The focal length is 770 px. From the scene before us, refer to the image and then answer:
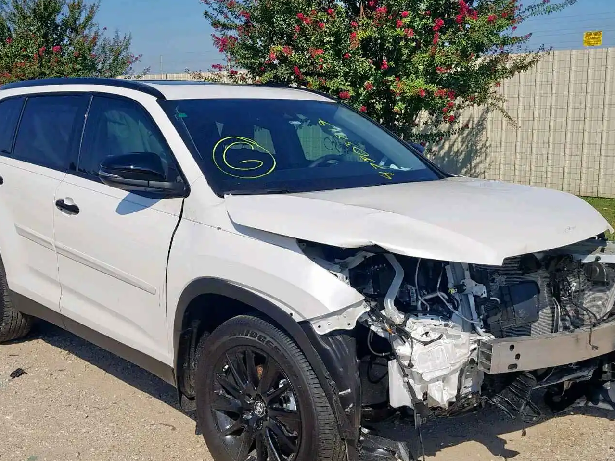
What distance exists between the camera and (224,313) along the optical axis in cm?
388

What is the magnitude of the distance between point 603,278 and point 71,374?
357 centimetres

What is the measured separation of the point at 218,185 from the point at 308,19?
18.4 ft

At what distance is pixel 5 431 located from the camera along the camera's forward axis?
4415 millimetres

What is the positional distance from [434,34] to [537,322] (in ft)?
19.9

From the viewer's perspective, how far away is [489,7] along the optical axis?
9434 millimetres

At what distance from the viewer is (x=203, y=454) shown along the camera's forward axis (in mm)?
4135

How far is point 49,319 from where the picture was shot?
5.09 meters

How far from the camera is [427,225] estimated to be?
3.25 meters

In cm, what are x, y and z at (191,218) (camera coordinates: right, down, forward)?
(-58, -6, 385)

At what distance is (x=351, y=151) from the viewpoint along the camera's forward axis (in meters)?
4.68

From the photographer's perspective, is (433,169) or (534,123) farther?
(534,123)

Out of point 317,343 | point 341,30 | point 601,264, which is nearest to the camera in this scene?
point 317,343

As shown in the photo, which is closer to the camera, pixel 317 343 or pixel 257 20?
pixel 317 343

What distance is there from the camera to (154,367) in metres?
4.18

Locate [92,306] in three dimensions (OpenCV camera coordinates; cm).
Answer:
(-129, 46, 457)

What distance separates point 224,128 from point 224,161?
0.33 meters

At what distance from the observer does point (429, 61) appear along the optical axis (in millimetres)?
8807

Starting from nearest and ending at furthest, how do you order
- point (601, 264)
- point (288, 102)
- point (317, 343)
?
point (317, 343)
point (601, 264)
point (288, 102)

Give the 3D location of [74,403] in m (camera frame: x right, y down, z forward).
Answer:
(-1.49, 1.11, 4.85)

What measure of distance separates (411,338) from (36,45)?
14.3 m

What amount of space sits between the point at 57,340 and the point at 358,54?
4.81 metres
